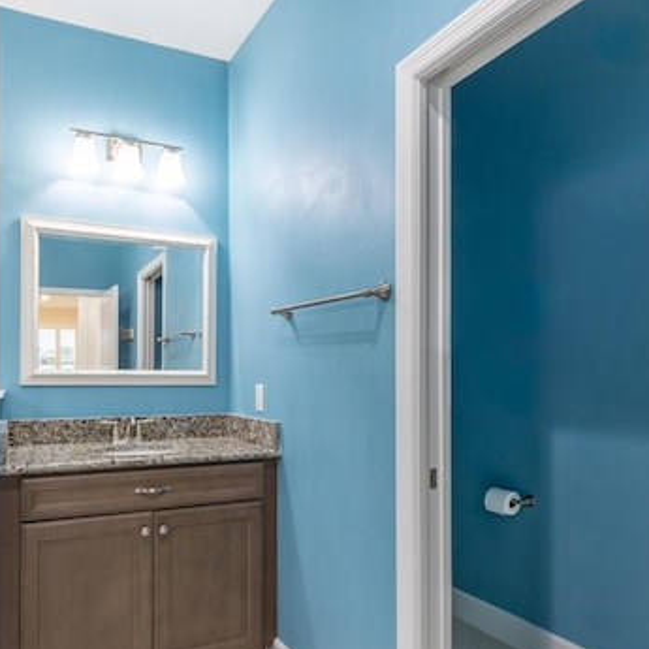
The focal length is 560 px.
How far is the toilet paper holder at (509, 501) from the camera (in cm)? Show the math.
Edge pixels: (484, 494), (534, 506)
Actual size ≈ 20.1 cm
Size in pixels = √((534 - 484)² + (506 - 494)²) = 51 px
Distance from the camera = focal length · actual size / size in pixels = 560 · 20.1 / 51 = 220.7 cm
